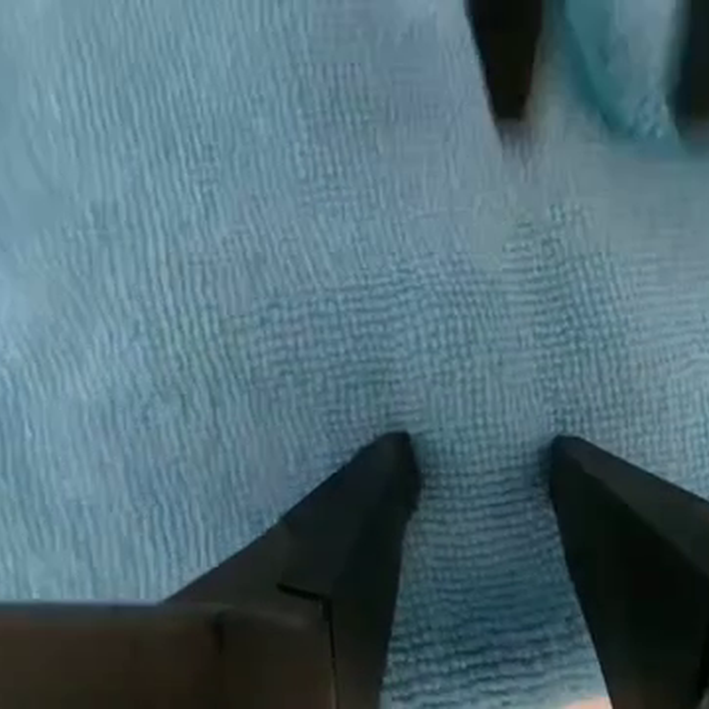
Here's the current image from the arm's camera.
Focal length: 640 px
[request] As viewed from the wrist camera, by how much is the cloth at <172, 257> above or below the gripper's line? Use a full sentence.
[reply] To bring the jaws onto the cloth at <172, 257> vertically in the wrist view, the gripper should travel 3.5 cm up.
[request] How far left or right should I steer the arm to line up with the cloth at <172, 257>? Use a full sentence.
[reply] Laterally, the cloth at <172, 257> lies away from the gripper tips by 5.2 cm left.
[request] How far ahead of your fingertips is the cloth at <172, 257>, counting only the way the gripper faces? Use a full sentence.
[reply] In the gripper's forward direction, the gap from the tips to the cloth at <172, 257> measures 1.3 cm.
